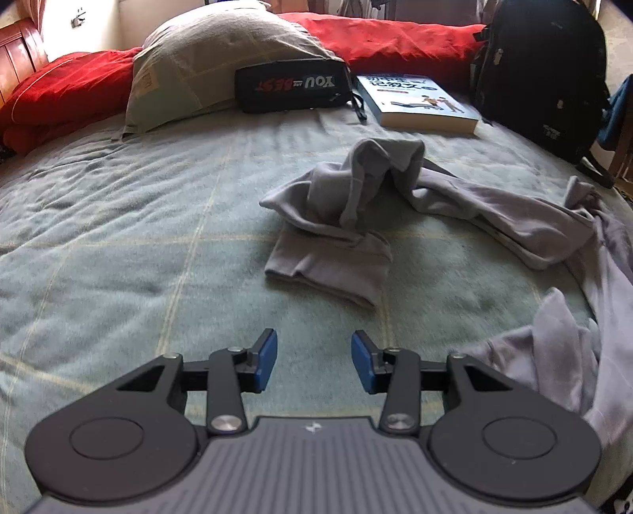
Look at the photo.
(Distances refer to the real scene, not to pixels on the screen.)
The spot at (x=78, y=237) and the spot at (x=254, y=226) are 21.6 centimetres apart.
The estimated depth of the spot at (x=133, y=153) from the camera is 38.4 centimetres.
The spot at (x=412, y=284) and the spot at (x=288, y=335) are 10.4 centimetres apart.
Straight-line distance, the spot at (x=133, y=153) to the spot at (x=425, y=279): 45.2 centimetres.
